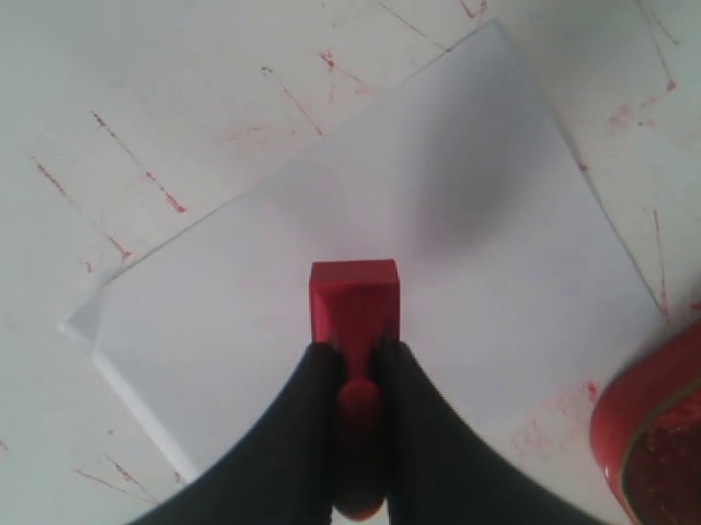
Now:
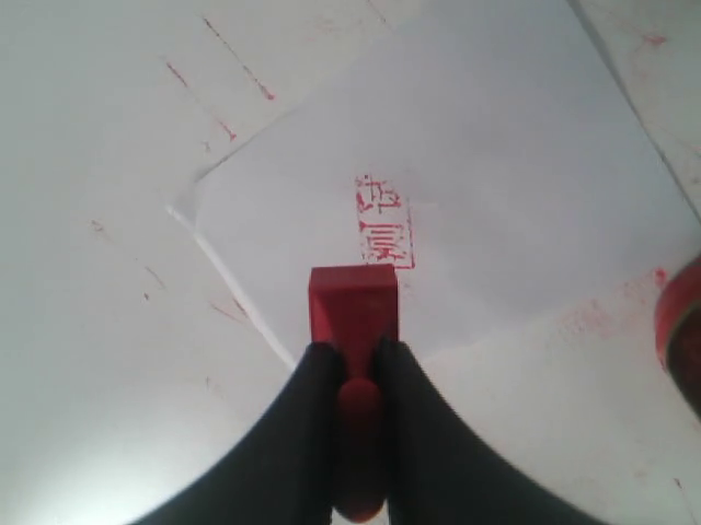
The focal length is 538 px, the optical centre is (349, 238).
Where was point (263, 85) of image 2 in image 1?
[171, 196]
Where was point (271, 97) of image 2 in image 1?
[181, 210]
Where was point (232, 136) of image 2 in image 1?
[126, 254]
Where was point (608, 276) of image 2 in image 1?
[546, 394]
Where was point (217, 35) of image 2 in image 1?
[113, 136]
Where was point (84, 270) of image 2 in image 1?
out of view
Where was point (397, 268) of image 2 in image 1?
hidden
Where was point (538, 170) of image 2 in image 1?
[477, 289]
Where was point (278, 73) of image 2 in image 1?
[192, 183]
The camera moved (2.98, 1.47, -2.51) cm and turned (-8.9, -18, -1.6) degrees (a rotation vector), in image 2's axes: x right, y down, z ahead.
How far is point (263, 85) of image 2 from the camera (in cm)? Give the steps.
In image 1: (171, 196)
Lens distortion: small
With the camera's turn undone = (171, 196) rotated by (8.9, 18, 1.6) degrees = (347, 111)
Disparity in x = 347 - 263 = 84 px
Pixels from centre = 347 - 349 = -2 px
Depth = (focal length * move right - pixels from centre * move ahead) / disparity = (538 * 2.98 - (-2) * (-2.51)) / 84 = (1603.24 - 5.02) / 84 = 1598.22 / 84 = 19.0 cm
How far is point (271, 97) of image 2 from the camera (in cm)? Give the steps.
In image 1: (181, 210)
Lens distortion: small
With the camera's turn undone = (181, 210) rotated by (8.9, 18, 1.6) degrees = (356, 125)
Disparity in x = 356 - 271 = 85 px
Pixels from centre = 356 - 349 = 7 px
Depth = (focal length * move right - pixels from centre * move ahead) / disparity = (538 * 2.98 - 7 * (-2.51)) / 85 = (1603.24 - (-17.57)) / 85 = 1620.81 / 85 = 19.1 cm
